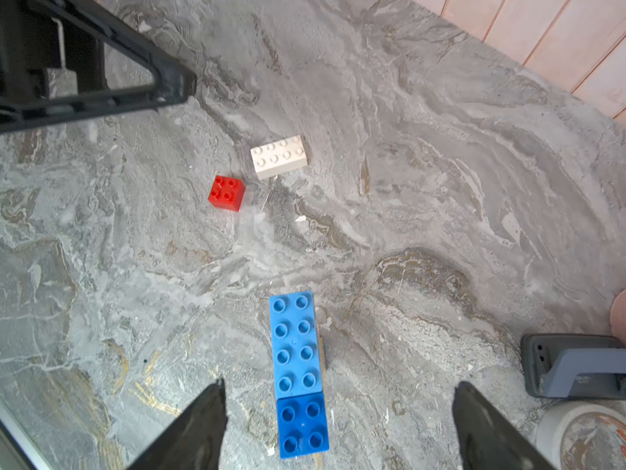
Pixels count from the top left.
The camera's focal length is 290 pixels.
Which has the larger distance to the camera, the small red brick at column 228, row 188 or the dark blue square brick at column 301, row 413?
=> The small red brick
distance from the dark blue square brick at column 301, row 413 to the small red brick at column 228, row 188?
=> 0.249 metres
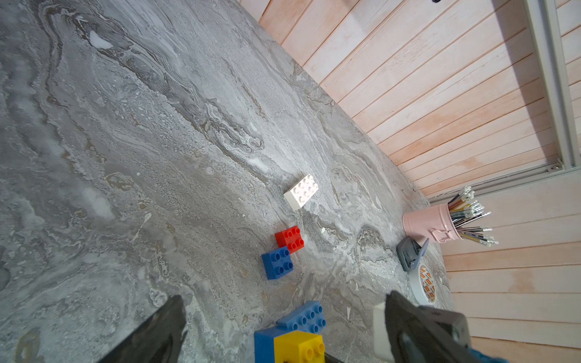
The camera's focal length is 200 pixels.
Which has the larger distance to the camera, the blue square at column 277, row 261 or the small square yellow plastic brick at column 299, row 347?
=> The blue square
distance from the small square yellow plastic brick at column 299, row 347 to the blue square at column 277, row 261?
=> 0.092 metres
